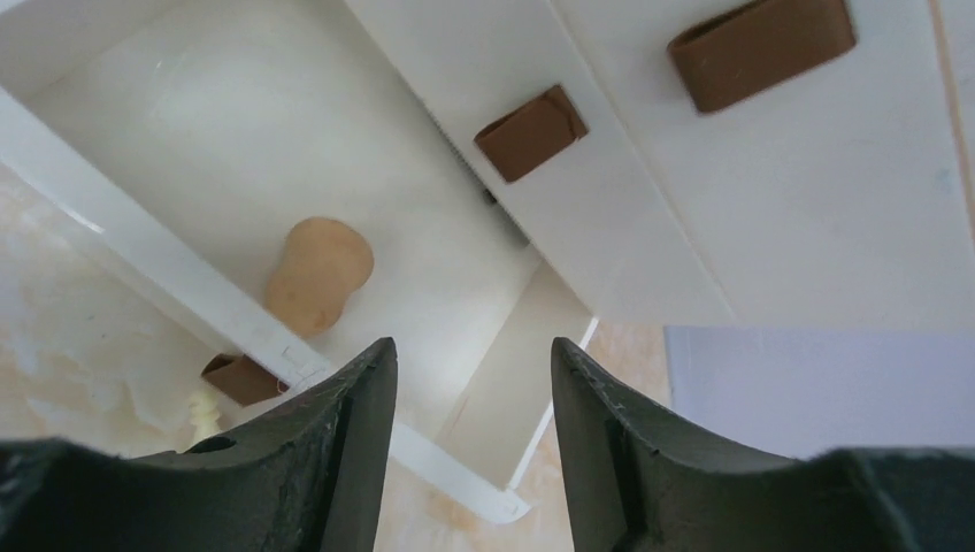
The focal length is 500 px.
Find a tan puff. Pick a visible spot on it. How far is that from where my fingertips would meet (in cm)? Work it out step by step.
Where the fingertips would meet: pixel (474, 348), depth ≈ 14.9 cm
Tan puff: pixel (319, 274), depth ≈ 20.3 cm
Ahead = object depth - fingertip depth = 20.3 - 14.9 = 5.4 cm
Right of the fingertips ≈ -6.5 cm
Down from the fingertips ≈ -2.3 cm
Straight-line distance = sqrt(ahead^2 + right^2 + down^2) = sqrt(5.4^2 + (-6.5)^2 + (-2.3)^2) = 8.8 cm
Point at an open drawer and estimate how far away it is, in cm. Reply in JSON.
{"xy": [139, 236], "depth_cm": 13.9}
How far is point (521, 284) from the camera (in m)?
0.330
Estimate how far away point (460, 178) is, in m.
0.300
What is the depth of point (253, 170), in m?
0.223
